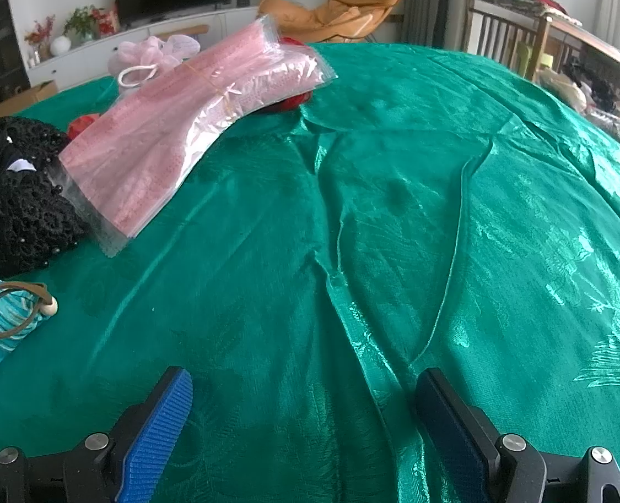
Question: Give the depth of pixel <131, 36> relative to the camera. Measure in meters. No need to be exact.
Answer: It's roughly 2.03 meters from the lens.

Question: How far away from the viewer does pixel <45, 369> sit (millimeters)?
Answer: Looks like 113 millimeters.

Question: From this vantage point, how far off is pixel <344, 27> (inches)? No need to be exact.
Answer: That's 59 inches.

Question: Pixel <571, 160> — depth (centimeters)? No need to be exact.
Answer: Estimated at 25 centimeters.

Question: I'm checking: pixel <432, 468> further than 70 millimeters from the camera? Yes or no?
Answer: Yes

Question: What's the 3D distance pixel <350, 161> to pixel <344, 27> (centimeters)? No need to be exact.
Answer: 170 centimeters or so.

